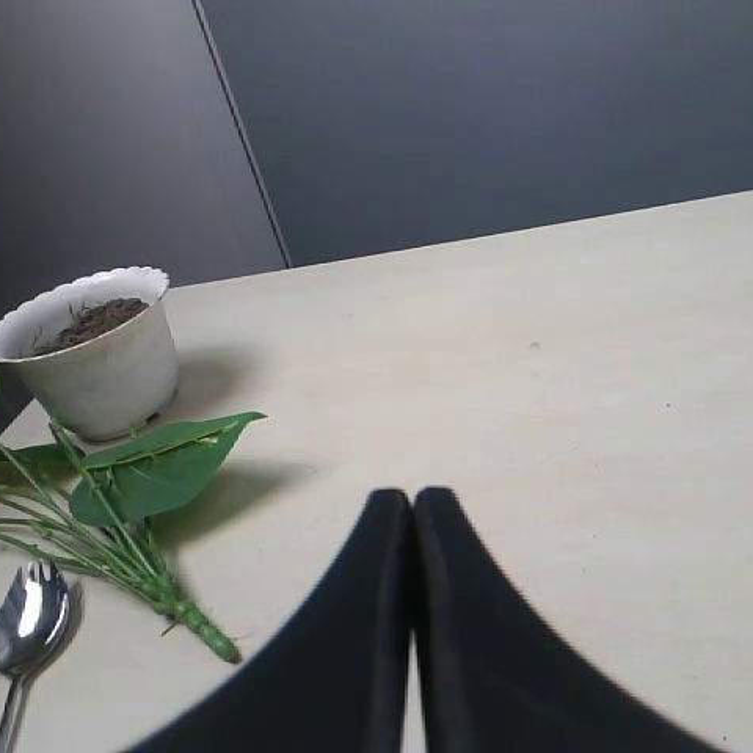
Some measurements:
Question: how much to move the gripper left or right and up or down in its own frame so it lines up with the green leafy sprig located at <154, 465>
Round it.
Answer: In the end effector's frame, pointing the fingers straight at the green leafy sprig located at <154, 465> calls for a shift of 6 inches to the left and 6 inches down.

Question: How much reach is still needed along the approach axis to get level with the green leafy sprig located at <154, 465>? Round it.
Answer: The forward distance from the fingertips along the gripper's axis to the green leafy sprig located at <154, 465> is 12 inches.

